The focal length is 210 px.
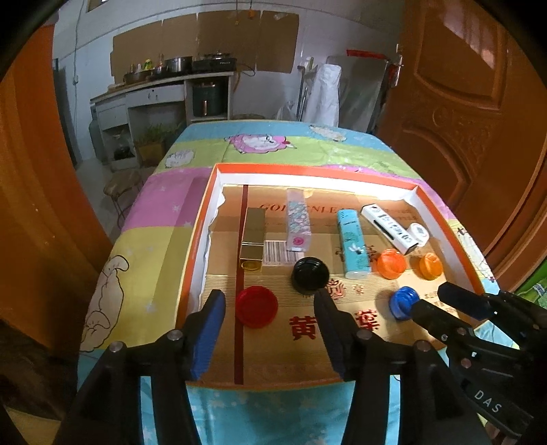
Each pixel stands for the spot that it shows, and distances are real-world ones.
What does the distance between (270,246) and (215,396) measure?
13.4 cm

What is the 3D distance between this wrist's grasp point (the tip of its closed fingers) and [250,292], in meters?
0.03

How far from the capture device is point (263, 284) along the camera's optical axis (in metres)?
0.17

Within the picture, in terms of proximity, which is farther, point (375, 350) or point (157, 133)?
point (157, 133)

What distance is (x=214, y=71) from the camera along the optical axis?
1.05 meters

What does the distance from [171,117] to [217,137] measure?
5.104 ft

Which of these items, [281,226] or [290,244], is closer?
[290,244]

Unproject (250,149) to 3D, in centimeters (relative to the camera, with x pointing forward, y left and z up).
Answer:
(34.6, 3.7, 15.8)

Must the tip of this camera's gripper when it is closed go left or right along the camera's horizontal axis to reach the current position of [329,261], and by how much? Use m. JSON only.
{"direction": "right", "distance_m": 0.053}

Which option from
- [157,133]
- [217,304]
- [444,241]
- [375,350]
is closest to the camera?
[375,350]

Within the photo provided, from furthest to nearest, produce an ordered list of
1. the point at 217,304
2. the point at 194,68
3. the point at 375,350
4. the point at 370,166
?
1. the point at 194,68
2. the point at 370,166
3. the point at 217,304
4. the point at 375,350

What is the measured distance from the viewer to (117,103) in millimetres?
1026

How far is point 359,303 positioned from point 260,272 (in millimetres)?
88

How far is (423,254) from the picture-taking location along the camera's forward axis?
0.660ft

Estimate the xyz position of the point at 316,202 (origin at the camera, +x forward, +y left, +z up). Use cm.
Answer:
(24.8, -5.4, 4.4)

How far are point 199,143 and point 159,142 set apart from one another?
144.2 cm

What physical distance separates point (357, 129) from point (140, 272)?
1.50m

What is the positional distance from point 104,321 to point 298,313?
163mm

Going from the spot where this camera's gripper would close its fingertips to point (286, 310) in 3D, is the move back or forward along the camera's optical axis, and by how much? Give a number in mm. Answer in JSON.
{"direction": "forward", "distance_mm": 23}

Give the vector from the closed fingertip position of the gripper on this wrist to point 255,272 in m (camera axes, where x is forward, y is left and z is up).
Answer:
(0.042, 0.013, 0.008)

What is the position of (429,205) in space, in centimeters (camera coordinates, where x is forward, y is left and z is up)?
(23.8, -22.9, 4.9)

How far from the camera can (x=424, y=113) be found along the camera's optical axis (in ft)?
1.82

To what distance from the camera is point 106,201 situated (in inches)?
47.16

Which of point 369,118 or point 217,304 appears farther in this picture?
point 369,118

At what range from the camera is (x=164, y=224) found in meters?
0.20

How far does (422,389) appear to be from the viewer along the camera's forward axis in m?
0.04

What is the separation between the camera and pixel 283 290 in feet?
0.54
